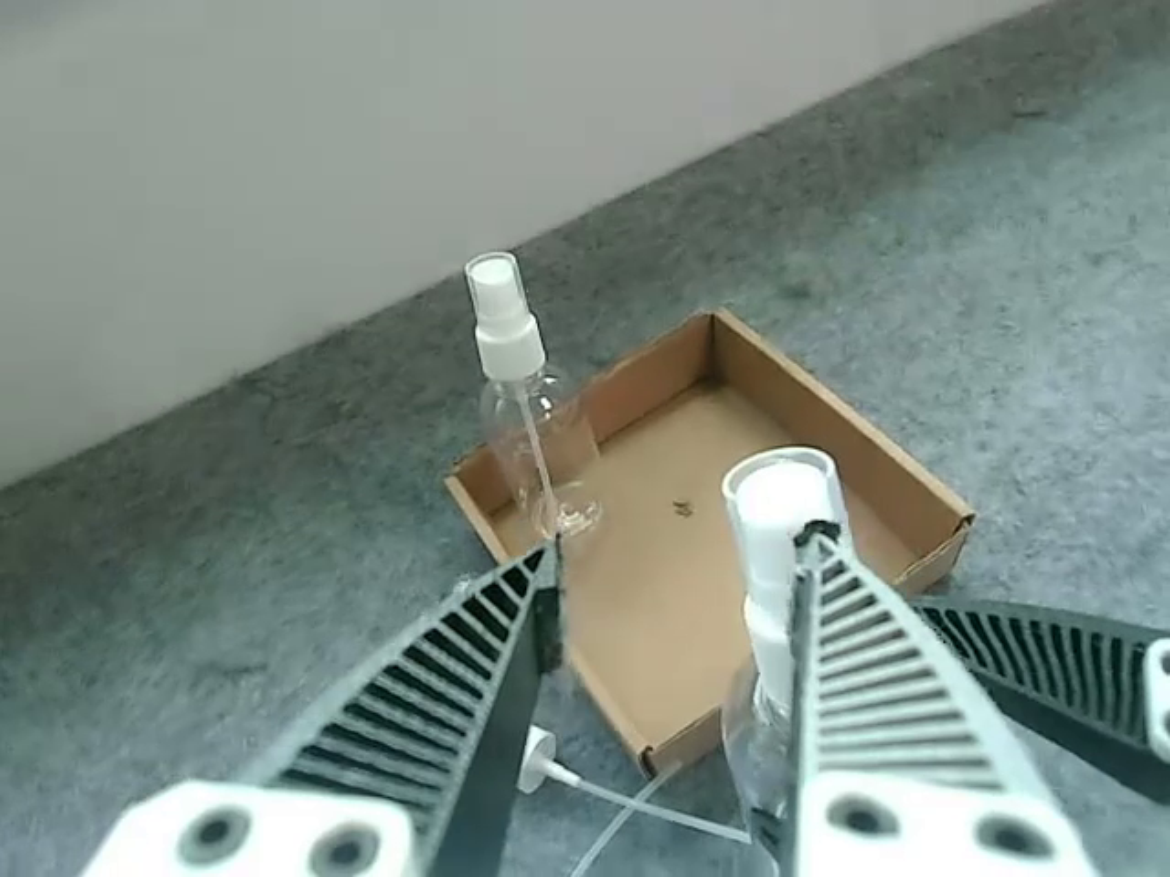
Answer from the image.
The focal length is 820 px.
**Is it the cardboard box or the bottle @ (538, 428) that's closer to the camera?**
The bottle.

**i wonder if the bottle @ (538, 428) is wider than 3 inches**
Nope.

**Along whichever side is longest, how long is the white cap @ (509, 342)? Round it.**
Roughly 2 inches.

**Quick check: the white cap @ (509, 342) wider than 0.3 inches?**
Yep.

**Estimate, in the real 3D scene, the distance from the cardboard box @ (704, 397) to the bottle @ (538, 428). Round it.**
Roughly 5 inches.

